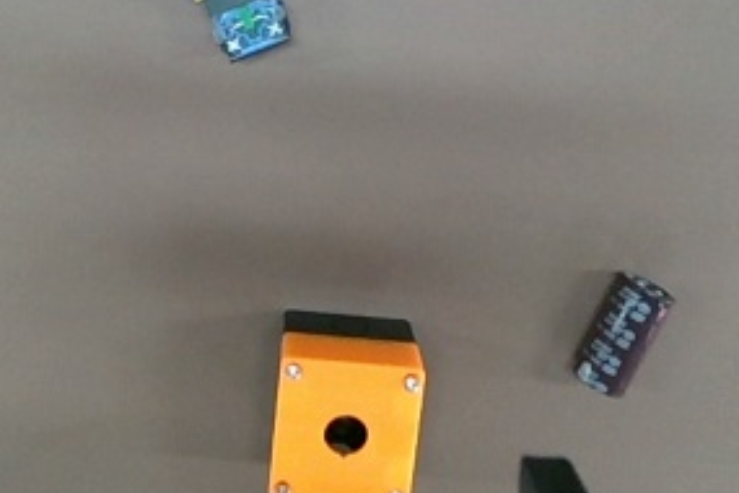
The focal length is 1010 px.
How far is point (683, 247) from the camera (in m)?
0.545
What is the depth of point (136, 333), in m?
0.558
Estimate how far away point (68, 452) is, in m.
0.573
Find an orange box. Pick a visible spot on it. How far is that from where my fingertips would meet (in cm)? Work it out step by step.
Where the fingertips would meet: at (233, 481), depth ≈ 16.4 cm
Orange box: at (353, 372), depth ≈ 49.4 cm
Forward = object depth − fingertip depth = 49.4 − 16.4 = 33.0 cm
Right of the fingertips ≈ 3.8 cm
Down from the fingertips ≈ 6.7 cm
Straight-line distance = √(forward² + right² + down²) = √(33.0² + 3.8² + 6.7²) = 33.9 cm
